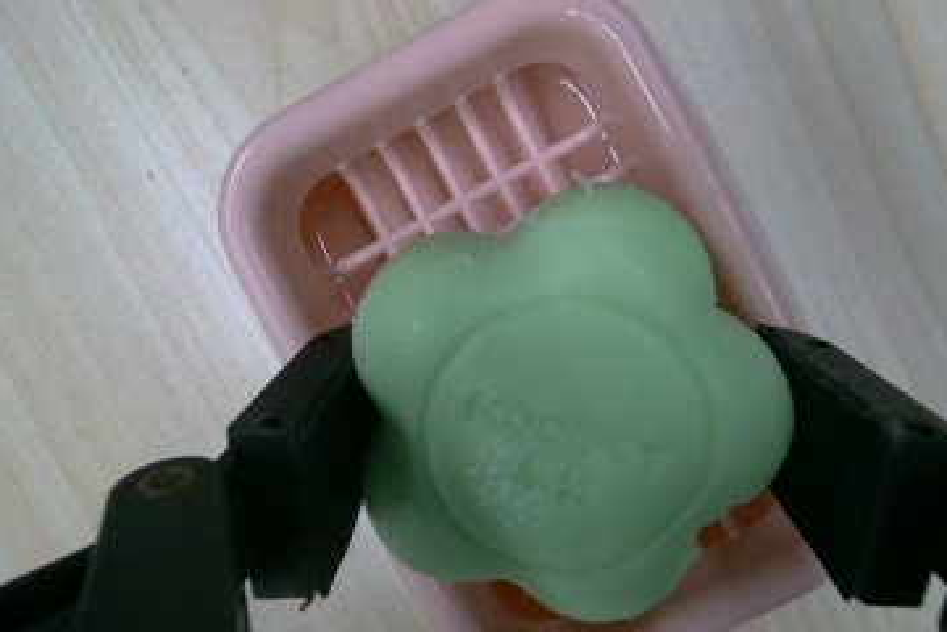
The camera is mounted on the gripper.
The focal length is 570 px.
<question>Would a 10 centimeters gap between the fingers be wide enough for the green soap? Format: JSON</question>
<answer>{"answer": true}</answer>
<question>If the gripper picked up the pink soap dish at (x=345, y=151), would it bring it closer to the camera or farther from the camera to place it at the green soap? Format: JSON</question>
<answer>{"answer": "closer"}</answer>
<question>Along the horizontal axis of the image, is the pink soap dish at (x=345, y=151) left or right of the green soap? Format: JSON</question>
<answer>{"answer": "left"}</answer>
